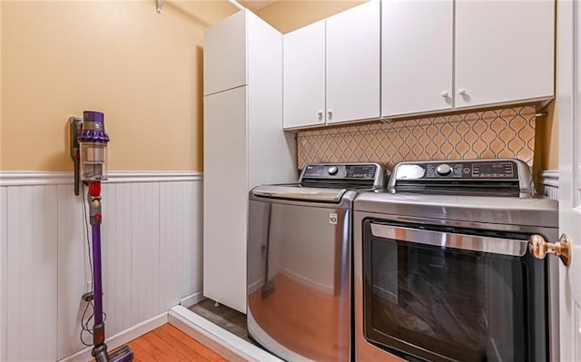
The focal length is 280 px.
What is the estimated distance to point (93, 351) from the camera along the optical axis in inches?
55.7

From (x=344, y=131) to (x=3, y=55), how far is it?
1.83m

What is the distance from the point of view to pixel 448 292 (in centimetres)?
104

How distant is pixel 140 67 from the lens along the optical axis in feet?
5.70

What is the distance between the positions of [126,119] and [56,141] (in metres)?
0.38

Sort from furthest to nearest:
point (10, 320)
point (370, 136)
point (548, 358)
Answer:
1. point (370, 136)
2. point (10, 320)
3. point (548, 358)

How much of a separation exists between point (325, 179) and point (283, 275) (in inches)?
27.0

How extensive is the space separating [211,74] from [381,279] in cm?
166

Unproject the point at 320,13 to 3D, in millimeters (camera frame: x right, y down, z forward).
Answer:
(224, -1236, 2039)

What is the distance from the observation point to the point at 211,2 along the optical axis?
2.13 meters

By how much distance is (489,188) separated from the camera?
1.29 meters

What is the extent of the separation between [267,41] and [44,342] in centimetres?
207

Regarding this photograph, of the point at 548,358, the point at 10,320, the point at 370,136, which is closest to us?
the point at 548,358

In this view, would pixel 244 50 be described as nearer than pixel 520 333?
No

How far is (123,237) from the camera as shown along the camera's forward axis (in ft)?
5.55

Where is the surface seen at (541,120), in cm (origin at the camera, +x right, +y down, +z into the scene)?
(122, -30, 134)

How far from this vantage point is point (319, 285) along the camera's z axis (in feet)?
4.37

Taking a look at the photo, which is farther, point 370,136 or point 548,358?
point 370,136

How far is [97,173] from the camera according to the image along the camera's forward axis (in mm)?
1382

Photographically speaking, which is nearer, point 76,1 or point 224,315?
point 76,1

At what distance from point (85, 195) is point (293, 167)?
1.29m

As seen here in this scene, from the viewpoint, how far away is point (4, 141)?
125 cm

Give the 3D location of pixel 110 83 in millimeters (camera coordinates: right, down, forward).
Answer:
(-1041, -561, 1601)
